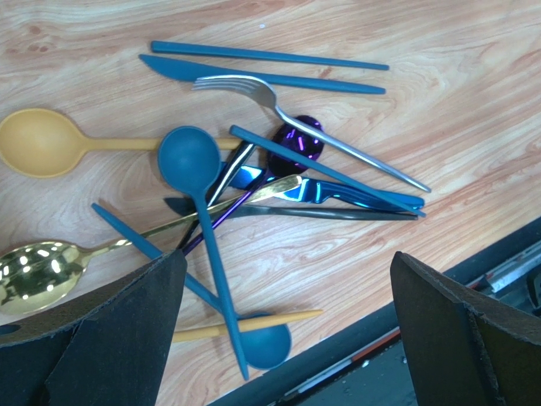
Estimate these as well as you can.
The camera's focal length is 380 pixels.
Q: from the fingertips, is the silver fork seen at (261, 90) under 6 centimeters away
A: No
Q: Does the end effector need a leftward or rightward shift to align with the yellow spoon seen at (42, 143)? Reply in plain English.
A: To reach the yellow spoon seen at (42, 143), the hand has to go left.
Q: I need to line up with the shiny gold spoon seen at (33, 274). How far sideways in centimeters? Reply in plain English.
A: To be in line with the shiny gold spoon seen at (33, 274), the fingertips should slide 14.7 centimeters to the left.
Q: If we only count the gripper's forward direction, how far is the shiny gold spoon seen at (33, 274) from the fingertips in centimeters? Reply in plain English.
A: Measured along the approach axis, the fingertips are short of the shiny gold spoon seen at (33, 274) by 3.0 centimeters.
Q: If I wanted my jaws lined up with the teal spoon seen at (189, 158), how far would I slide sideways in centimeters? Reply in plain English.
A: Taken left-right from the claw, the teal spoon seen at (189, 158) is located 6.7 centimeters to the left.
Q: How far back from the lens is the yellow spoon seen at (42, 143) in centimeters? Reply in plain English.
A: The estimated depth of the yellow spoon seen at (42, 143) from the camera is 22.5 centimeters.
